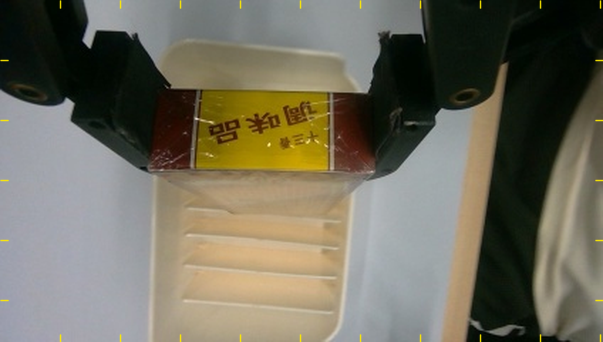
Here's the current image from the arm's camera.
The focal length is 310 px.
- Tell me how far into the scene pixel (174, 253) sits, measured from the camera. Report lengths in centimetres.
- ~23.7 cm
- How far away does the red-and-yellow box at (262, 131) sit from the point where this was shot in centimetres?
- ~7.4 cm
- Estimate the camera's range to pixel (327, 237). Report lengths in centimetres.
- ~26.6 cm
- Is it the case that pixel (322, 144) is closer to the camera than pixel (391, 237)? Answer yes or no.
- yes
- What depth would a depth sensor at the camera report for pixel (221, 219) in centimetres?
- ~25.4 cm
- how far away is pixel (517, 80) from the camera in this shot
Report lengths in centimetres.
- ~32.3 cm
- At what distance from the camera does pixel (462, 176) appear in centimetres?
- ~29.8 cm
